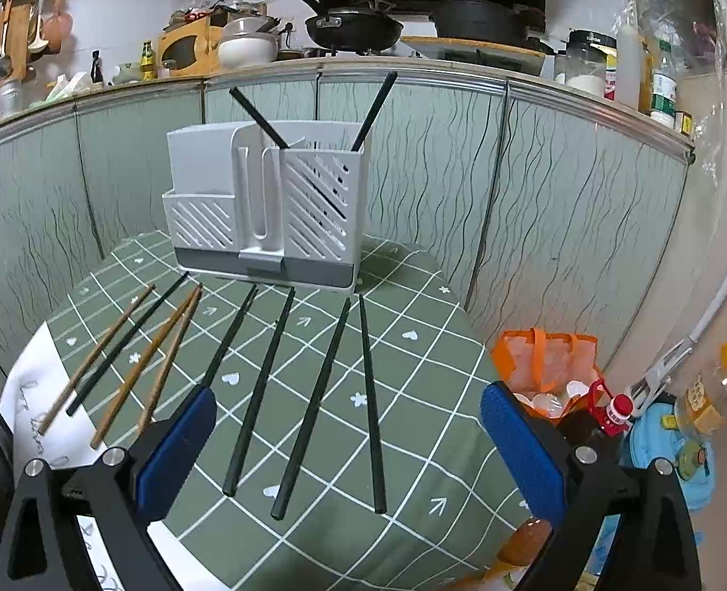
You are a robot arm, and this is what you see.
Input: Report the depth value at the spot at <66, 316>. Answer in m. Return JSON.
Output: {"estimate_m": 0.292}
Input: Distance of the spot at <131, 329> from the lens? Answer in m. Return JSON.
Output: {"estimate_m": 0.286}
Input: Find the distance between the spot at <192, 373> and the camera. Answer in m. Return JSON.
Output: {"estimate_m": 0.258}
Input: distance camera the spot at <130, 62>
Answer in m. Return JSON.
Output: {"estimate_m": 0.884}
